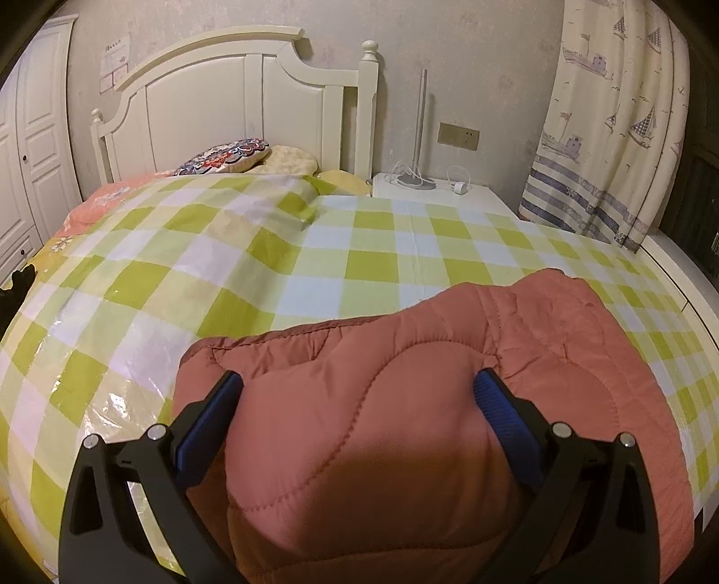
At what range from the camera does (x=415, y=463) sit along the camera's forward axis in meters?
0.080

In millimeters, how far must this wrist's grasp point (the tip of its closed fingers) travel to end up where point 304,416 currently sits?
44

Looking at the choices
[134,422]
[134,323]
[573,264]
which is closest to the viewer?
[134,422]

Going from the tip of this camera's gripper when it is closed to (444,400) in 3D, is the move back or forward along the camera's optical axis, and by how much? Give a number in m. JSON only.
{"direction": "back", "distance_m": 0.033}

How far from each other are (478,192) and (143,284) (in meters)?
1.151

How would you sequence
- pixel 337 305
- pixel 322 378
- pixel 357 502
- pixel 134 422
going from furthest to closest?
1. pixel 337 305
2. pixel 134 422
3. pixel 322 378
4. pixel 357 502

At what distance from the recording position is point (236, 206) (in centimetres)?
32.8

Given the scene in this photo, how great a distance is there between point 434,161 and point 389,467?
1.199 meters

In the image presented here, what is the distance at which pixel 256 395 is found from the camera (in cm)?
10.1

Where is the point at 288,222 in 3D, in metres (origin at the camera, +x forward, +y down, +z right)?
(0.367, -0.100, -0.095)

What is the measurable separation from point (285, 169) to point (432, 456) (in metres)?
0.954

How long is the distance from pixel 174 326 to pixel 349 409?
0.175 meters

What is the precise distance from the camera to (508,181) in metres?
1.062

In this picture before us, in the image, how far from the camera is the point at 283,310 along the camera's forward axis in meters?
0.264

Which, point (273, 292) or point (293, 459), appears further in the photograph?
point (273, 292)

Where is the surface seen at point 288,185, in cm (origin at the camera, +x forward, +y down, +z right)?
(41.9, -17.8, -11.2)

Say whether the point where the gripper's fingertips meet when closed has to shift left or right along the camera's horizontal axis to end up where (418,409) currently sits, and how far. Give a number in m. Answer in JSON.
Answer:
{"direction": "right", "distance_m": 0.023}

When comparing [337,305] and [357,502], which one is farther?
[337,305]

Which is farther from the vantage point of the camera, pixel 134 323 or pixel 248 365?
pixel 134 323

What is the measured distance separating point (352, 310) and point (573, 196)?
0.947 m

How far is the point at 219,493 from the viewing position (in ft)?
0.259

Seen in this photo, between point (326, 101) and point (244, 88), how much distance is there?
358mm

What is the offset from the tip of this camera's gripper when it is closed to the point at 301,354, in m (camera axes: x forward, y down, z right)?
(0.011, -0.003, -0.029)

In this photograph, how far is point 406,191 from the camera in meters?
0.940

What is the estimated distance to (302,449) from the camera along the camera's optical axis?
3.22 inches

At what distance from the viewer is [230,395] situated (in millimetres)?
95

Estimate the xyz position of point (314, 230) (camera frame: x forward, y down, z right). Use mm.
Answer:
(384, -92, -60)
